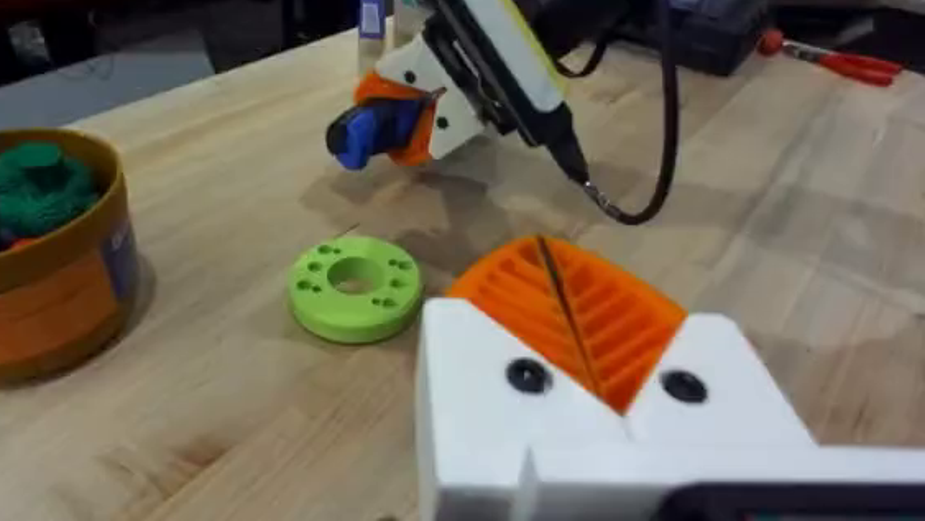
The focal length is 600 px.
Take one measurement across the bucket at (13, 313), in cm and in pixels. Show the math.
Real span ≈ 15.5 cm
Edge pixels: (5, 132), (5, 382)
Span in the image = 382 - 132 = 250 px
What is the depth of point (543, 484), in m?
0.107
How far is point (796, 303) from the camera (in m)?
0.424
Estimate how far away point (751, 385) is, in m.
0.141
